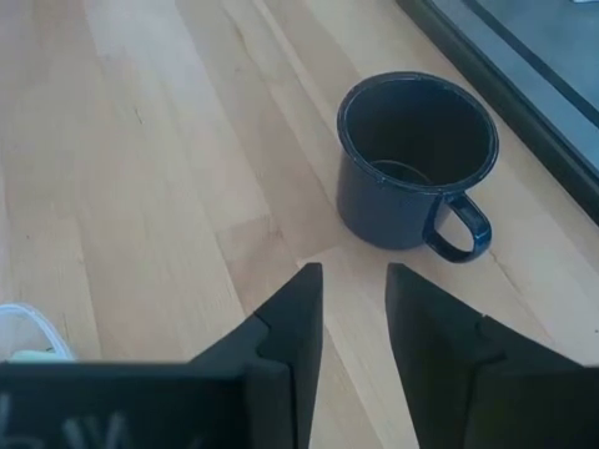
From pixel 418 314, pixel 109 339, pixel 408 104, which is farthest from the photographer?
pixel 408 104

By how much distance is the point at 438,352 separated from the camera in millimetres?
69

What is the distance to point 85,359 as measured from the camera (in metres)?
0.263

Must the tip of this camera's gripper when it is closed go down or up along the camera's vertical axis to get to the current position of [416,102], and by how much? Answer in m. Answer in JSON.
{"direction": "up", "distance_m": 0.107}

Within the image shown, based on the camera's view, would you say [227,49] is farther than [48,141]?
Yes

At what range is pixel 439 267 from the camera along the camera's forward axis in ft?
0.994

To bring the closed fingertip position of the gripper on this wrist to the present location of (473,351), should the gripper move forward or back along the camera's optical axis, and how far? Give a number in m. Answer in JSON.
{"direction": "back", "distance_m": 0.048}

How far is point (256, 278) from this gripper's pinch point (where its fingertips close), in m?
0.193

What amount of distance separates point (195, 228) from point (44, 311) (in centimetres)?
11.4

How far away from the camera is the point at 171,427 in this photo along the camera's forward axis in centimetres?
3.6

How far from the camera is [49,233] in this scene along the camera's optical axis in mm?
308

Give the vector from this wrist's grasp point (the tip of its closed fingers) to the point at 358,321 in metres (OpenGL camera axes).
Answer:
(0.027, -0.049, -0.173)

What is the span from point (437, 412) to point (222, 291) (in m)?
0.233

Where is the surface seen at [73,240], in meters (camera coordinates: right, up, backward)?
(-0.168, -0.012, -0.306)

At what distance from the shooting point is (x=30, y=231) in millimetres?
308

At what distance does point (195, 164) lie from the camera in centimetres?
34.5

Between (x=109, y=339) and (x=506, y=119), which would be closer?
(x=109, y=339)

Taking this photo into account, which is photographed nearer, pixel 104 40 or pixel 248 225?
pixel 248 225

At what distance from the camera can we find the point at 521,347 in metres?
0.062

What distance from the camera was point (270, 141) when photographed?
36.0 cm

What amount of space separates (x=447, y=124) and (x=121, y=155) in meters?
0.264

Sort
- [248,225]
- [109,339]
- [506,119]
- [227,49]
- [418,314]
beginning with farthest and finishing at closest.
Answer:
[227,49] > [506,119] > [248,225] > [109,339] > [418,314]

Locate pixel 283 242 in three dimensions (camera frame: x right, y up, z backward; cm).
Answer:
(-1.2, -1.4, -31.0)

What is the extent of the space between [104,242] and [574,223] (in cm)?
37.6

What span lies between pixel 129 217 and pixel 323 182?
0.157m

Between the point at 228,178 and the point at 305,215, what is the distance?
71 millimetres

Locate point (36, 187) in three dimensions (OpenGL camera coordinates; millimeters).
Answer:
(-209, 29, -328)
